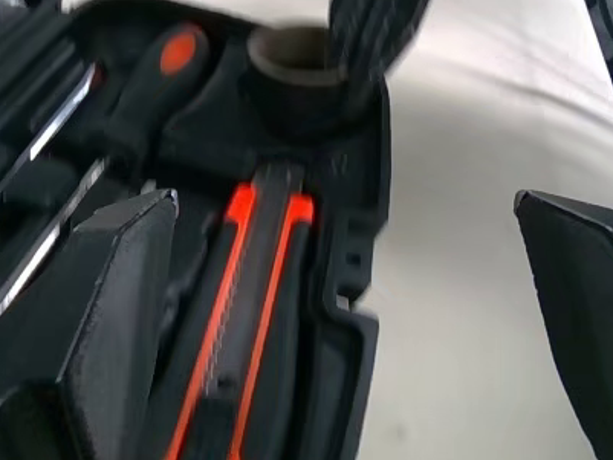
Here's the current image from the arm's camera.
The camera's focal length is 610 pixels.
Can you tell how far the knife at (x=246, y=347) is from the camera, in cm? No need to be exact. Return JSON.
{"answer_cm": 16}
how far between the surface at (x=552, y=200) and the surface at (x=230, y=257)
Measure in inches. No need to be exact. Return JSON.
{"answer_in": 4}
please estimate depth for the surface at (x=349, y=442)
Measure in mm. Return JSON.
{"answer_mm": 142}
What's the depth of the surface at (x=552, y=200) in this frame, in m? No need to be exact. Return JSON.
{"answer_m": 0.10}
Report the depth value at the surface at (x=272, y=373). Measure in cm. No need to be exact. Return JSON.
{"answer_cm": 16}
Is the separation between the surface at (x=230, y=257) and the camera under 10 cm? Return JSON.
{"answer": false}
